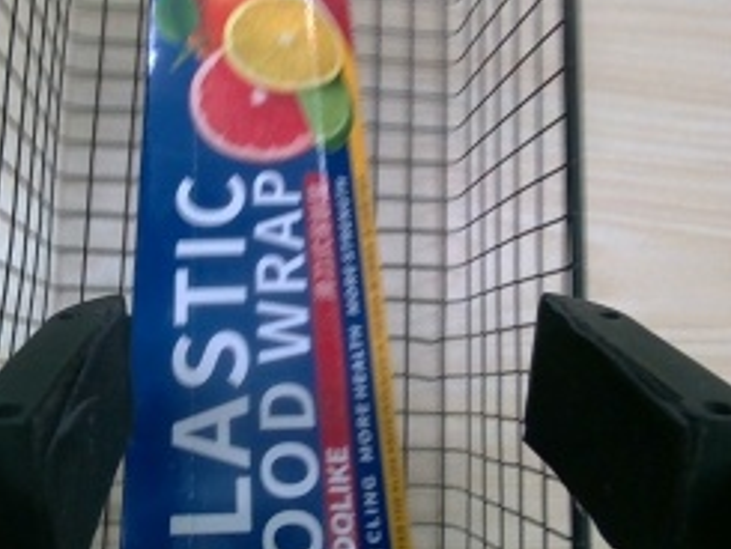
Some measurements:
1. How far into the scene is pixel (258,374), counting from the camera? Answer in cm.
approx. 11.8 cm
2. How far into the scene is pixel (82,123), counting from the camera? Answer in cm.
approx. 22.0 cm
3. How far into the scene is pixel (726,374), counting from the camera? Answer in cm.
approx. 26.6 cm
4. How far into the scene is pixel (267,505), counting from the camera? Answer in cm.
approx. 11.0 cm
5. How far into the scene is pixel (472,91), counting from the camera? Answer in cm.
approx. 25.9 cm
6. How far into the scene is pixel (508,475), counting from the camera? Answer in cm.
approx. 23.8 cm
